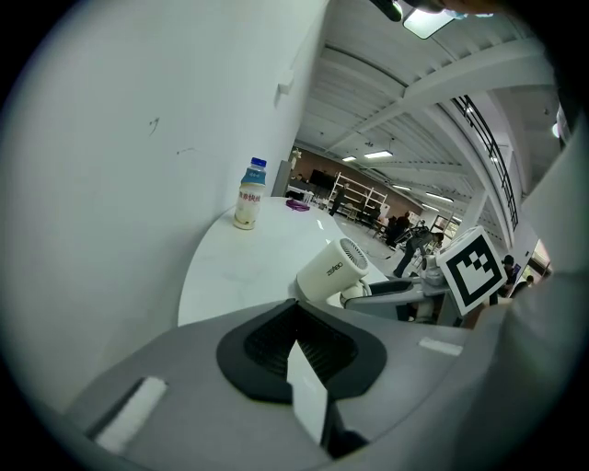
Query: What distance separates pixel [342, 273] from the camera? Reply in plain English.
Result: 0.18 m or so.
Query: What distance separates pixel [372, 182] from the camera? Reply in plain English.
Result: 4.62 m or so.
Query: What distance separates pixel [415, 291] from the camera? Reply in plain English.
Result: 0.13 m or so.
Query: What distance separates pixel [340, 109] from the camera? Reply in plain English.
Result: 2.24 m or so.
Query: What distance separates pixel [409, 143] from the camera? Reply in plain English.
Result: 2.23 m or so.
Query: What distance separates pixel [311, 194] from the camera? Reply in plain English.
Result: 4.59 m or so.
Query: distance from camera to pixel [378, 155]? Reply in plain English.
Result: Looks like 3.02 m.
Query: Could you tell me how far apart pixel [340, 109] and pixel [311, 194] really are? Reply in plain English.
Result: Looks like 2.71 m.
